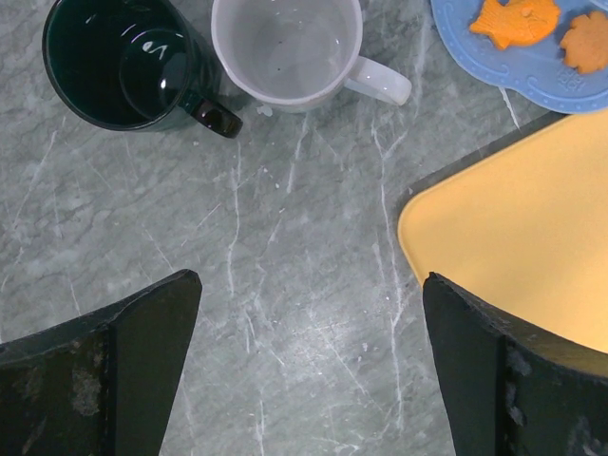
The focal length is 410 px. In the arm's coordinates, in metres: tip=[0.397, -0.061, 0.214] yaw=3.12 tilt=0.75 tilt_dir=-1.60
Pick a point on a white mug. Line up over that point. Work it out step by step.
White mug: pixel (286, 42)
Spot straight below the gripper: (318, 217)
Error right in the image ≈ -0.026 m
Error up in the image ≈ 0.137 m
Image right, in the arm's axes = (cos(yaw), sin(yaw)) = (cos(3.12), sin(3.12)) = (-1.000, 0.022)
Image up, in the arm's axes = (-sin(yaw), cos(yaw)) = (-0.022, -1.000)
Move = error right × image right + error up × image up = -0.026 × (-1.000, 0.022) + 0.137 × (-0.022, -1.000) = (0.023, -0.138) m
Goal = tip + move = (0.397, -0.061) + (0.023, -0.138) = (0.420, -0.199) m
Distance to move = √(0.023² + (-0.138)²) = 0.140 m
Lined up already (within 0.02 m)? 0.140 ≥ 0.02, so no
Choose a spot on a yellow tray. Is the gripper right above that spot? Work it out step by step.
Yellow tray: pixel (574, 228)
Spot straight below the gripper: (318, 217)
Error right in the image ≈ 0.219 m
Error up in the image ≈ -0.007 m
Image right, in the arm's axes = (cos(yaw), sin(yaw)) = (cos(3.12), sin(3.12)) = (-1.000, 0.022)
Image up, in the arm's axes = (-sin(yaw), cos(yaw)) = (-0.022, -1.000)
Move = error right × image right + error up × image up = 0.219 × (-1.000, 0.022) + (-0.007) × (-0.022, -1.000) = (-0.219, 0.012) m
Goal = tip + move = (0.397, -0.061) + (-0.219, 0.012) = (0.178, -0.049) m
Distance to move = √((-0.219)² + 0.012²) = 0.219 m
Lined up (within 0.02 m)? 0.219 ≥ 0.02, so no
